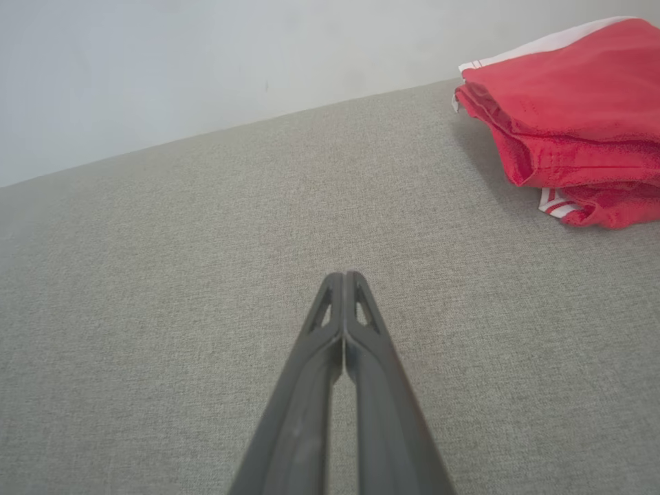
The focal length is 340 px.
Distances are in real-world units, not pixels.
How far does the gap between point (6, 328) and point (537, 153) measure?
370 mm

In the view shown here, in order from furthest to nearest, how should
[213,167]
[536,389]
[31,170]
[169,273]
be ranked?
[31,170] → [213,167] → [169,273] → [536,389]

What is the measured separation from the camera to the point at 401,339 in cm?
17.2

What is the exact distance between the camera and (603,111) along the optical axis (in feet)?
0.60

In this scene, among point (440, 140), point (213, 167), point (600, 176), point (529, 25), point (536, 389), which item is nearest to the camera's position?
point (536, 389)

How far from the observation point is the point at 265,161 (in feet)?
1.10

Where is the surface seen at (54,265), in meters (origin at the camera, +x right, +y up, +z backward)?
(-0.226, -0.015, -0.286)

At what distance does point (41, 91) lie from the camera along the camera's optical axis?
1.986ft

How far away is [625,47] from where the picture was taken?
0.678 feet

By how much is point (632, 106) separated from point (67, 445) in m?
0.38

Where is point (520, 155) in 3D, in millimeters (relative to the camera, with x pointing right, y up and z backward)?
(109, 53, -189)

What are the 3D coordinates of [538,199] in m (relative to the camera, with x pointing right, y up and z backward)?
(0.137, 0.032, -0.213)

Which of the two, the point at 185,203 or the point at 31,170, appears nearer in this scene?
the point at 185,203

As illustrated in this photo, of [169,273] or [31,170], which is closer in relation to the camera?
[169,273]

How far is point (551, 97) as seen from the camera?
0.19 metres

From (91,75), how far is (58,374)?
56.8 centimetres

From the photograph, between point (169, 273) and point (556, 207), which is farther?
point (169, 273)

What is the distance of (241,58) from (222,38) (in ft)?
0.12

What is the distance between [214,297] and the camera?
0.724 ft

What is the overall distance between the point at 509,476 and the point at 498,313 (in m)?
0.08

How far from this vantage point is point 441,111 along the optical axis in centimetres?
33.5

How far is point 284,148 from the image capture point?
0.35 metres

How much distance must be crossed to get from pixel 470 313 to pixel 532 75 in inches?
6.72
